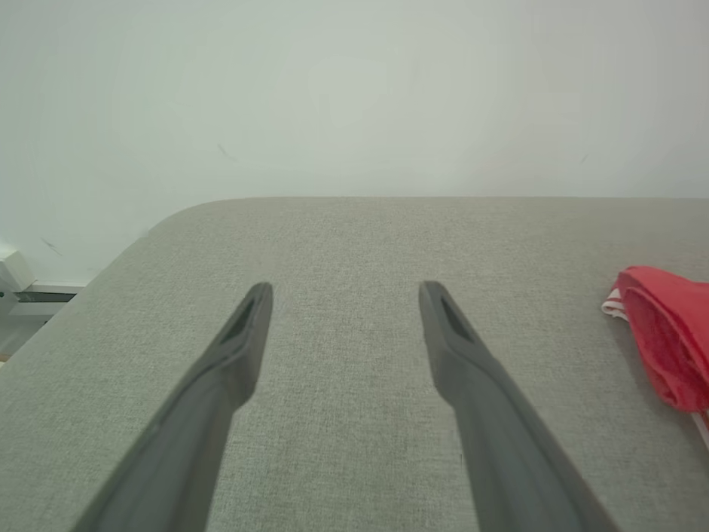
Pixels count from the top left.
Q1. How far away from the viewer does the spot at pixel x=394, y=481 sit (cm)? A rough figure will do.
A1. 18 cm

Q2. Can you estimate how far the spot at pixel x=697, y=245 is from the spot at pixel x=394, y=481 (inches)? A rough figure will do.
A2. 14 in

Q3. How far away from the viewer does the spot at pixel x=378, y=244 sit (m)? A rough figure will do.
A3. 0.36 m

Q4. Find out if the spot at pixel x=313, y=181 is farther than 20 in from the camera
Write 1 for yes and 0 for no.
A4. 1

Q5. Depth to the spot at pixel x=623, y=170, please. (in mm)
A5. 591 mm

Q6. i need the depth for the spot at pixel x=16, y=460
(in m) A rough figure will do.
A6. 0.20 m

